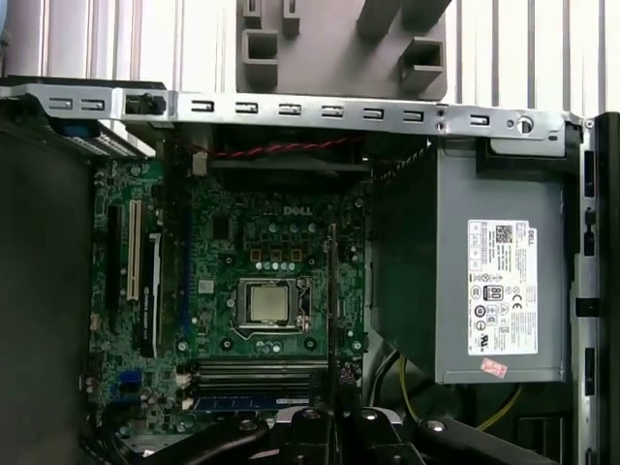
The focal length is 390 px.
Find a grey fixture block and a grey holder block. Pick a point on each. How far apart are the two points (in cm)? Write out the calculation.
Grey fixture block: at (378, 15), depth ≈ 34.5 cm
Grey holder block: at (420, 63), depth ≈ 36.3 cm
Offset across the image ≈ 5.7 cm
Depth offset = 36.3 - 34.5 = 1.8 cm
Straight-line distance = √(offset across the image² + depth offset²) = √(5.7² + 1.8²) = 6.0 cm
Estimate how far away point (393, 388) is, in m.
0.367
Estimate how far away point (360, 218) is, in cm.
35.9
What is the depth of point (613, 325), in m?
0.211
